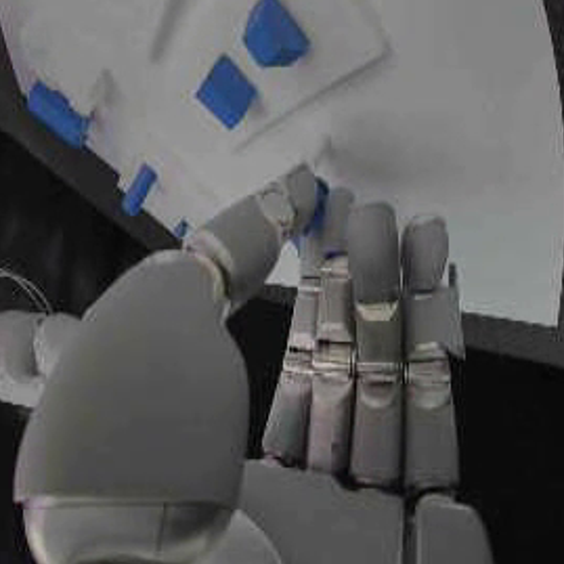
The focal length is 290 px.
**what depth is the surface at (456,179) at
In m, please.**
The range from the camera to the surface at (456,179) is 0.118 metres.

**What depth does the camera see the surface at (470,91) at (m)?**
The distance from the camera to the surface at (470,91) is 0.084 metres.

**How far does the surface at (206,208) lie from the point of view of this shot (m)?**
From where the picture was taken, the surface at (206,208) is about 0.264 metres away.

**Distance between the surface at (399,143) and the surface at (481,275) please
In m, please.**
In the real scene, the surface at (399,143) and the surface at (481,275) are separated by 0.089 metres, point to point.

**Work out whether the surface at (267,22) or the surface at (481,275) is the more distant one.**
Between the surface at (267,22) and the surface at (481,275), the one lying at greater depth is the surface at (481,275).

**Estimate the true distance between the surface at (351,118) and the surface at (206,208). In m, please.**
The actual distance between the surface at (351,118) and the surface at (206,208) is close to 0.175 metres.

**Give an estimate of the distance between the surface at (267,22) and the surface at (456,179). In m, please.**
A straight line from the surface at (267,22) to the surface at (456,179) would be 0.098 metres long.

